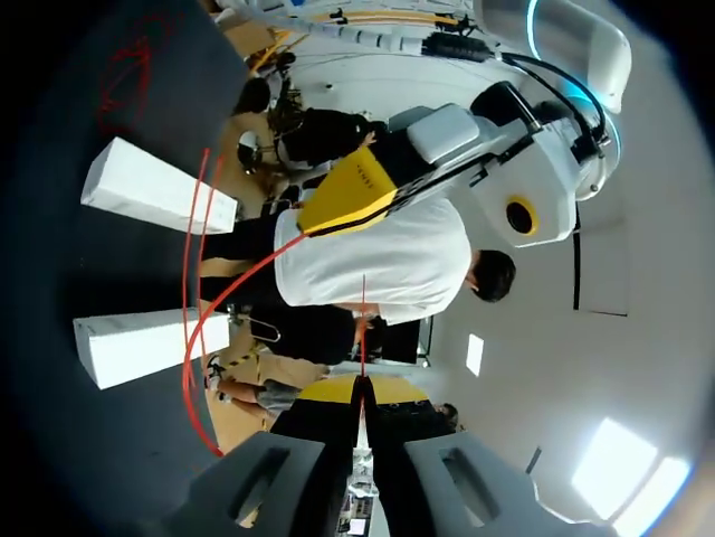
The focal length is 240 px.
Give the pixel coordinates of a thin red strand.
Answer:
[363, 319]

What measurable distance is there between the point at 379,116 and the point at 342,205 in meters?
3.378

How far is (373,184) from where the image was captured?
0.321ft

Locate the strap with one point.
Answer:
(232, 286)

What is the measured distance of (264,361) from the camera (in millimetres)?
2079

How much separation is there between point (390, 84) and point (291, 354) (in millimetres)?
2884

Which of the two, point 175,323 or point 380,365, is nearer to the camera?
point 175,323

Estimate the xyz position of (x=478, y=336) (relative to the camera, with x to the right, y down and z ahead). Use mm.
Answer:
(1771, 962, 3239)

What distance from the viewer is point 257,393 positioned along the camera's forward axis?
1.190m

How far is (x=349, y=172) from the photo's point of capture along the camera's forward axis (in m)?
0.100

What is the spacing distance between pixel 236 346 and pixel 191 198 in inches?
67.82

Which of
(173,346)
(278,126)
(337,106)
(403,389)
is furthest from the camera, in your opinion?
(337,106)

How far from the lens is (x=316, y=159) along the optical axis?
1401 mm

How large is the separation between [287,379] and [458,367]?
3.031 meters

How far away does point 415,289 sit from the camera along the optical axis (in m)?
0.755

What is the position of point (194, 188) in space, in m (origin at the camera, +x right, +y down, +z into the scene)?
(-0.251, -0.127, 0.267)

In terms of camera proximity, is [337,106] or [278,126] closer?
[278,126]

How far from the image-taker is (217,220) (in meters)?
0.332

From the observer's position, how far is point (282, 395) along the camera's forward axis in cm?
115.9
